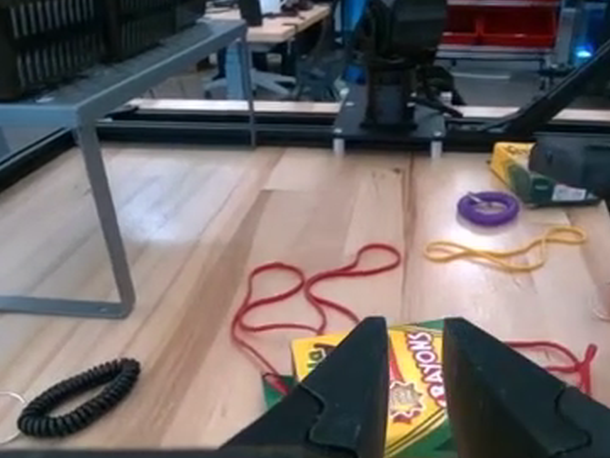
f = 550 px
Prompt: Looking at this photo, is the spot at pixel (253, 416) farther from the camera than the spot at pixel (158, 19)? Write 1 for yes and 0 for no.
Response: 0

Prompt: Is the spot at pixel (580, 368) out past 39 cm from the camera? Write 1 for yes and 0 for no.
Response: 0

Prompt: The spot at pixel (136, 430) or the spot at pixel (382, 255), farther from camera?
Response: My answer is the spot at pixel (382, 255).

